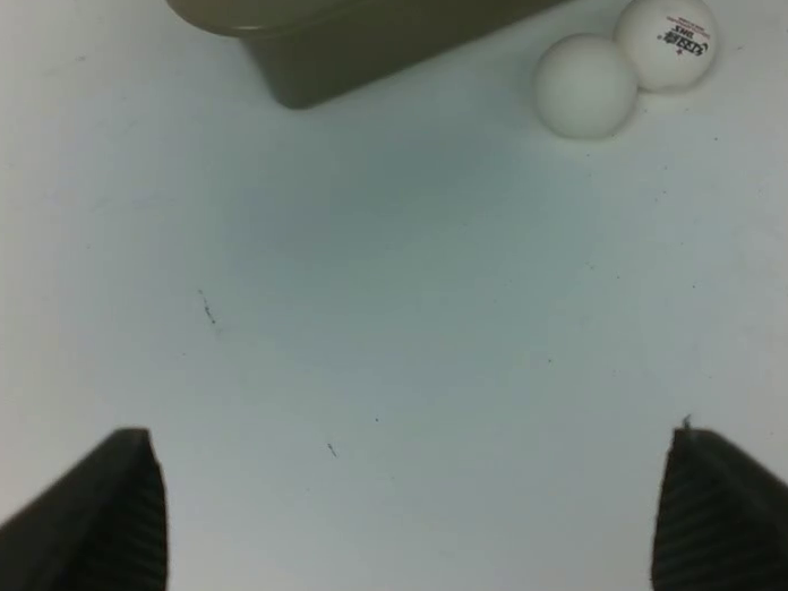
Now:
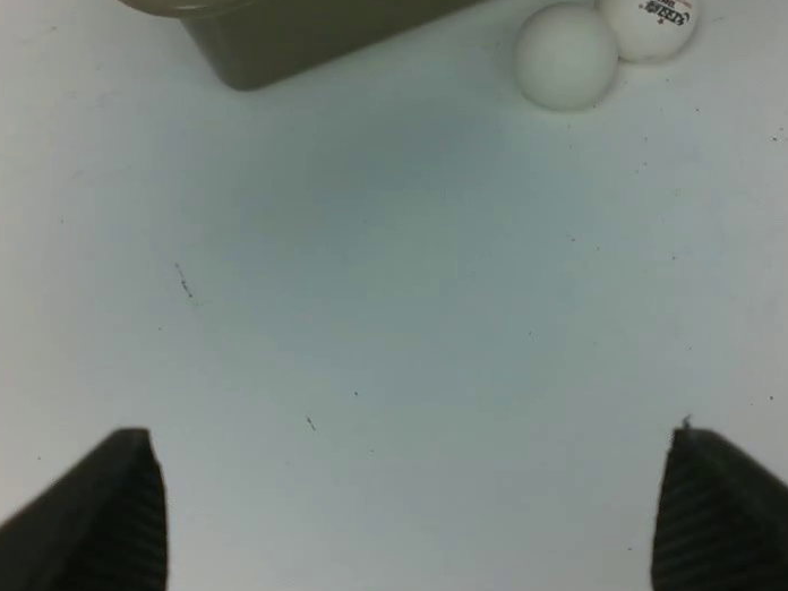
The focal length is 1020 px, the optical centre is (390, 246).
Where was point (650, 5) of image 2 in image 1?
[669, 35]
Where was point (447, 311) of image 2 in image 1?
[467, 338]
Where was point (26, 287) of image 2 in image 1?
[52, 311]
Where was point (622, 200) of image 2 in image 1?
[641, 229]
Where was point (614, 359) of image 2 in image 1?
[634, 387]
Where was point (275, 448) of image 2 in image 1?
[296, 473]
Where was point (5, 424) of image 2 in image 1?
[30, 446]
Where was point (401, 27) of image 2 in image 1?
[422, 57]
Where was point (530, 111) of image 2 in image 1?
[550, 140]
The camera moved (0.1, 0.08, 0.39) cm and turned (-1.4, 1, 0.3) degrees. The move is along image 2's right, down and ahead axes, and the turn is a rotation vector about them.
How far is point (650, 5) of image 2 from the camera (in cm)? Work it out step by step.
Same point in image 1: (669, 35)
Lens distortion: small
Without the rotation = (669, 35) rotated by (1.4, -1, -0.3) degrees = (650, 8)
Shift in y = 8 − 5 = 3 px, too small to triangulate
Depth by eye ≈ 38.6 cm
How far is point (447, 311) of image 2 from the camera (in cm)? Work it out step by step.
Same point in image 1: (467, 338)
Lens distortion: small
Without the rotation = (467, 338) rotated by (1.4, -1, -0.3) degrees = (449, 312)
Shift in x = 449 − 447 = 2 px, too small to triangulate
Depth by eye ≈ 36.6 cm
